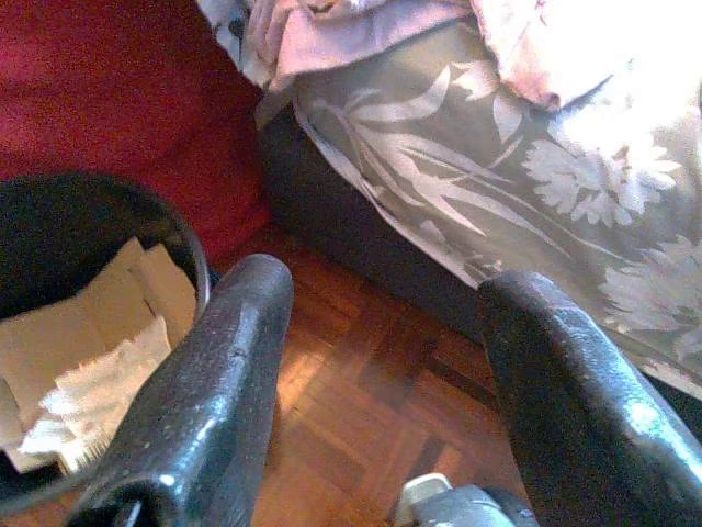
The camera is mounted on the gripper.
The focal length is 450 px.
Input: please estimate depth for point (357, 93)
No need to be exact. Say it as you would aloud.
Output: forty-two centimetres
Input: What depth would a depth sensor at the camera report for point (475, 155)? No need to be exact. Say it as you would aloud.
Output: forty centimetres
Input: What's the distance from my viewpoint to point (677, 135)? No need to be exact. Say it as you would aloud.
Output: thirty-two centimetres
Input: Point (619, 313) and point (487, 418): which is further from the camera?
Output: point (487, 418)
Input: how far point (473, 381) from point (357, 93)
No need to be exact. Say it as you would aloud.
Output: forty-three centimetres
